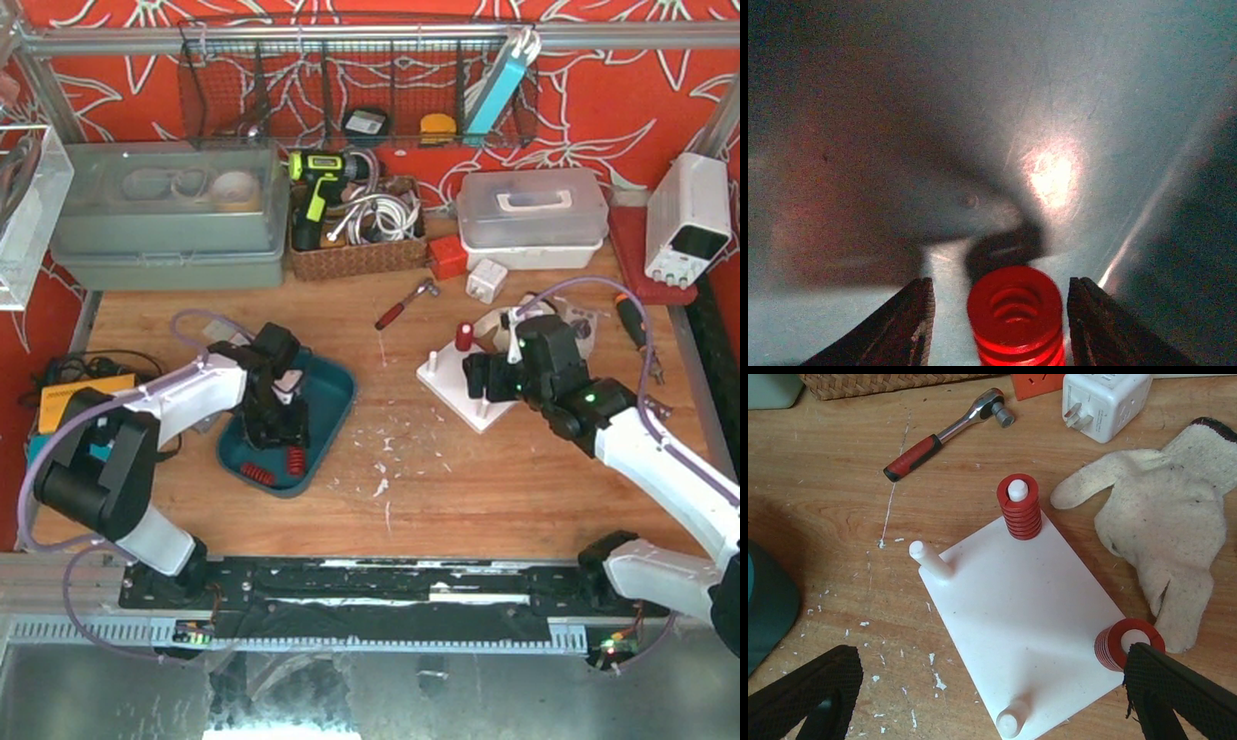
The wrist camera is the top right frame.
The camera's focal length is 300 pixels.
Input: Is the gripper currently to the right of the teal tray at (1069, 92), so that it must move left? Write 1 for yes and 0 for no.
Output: 0
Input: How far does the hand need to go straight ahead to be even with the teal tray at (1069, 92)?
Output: Around 0.014 m.
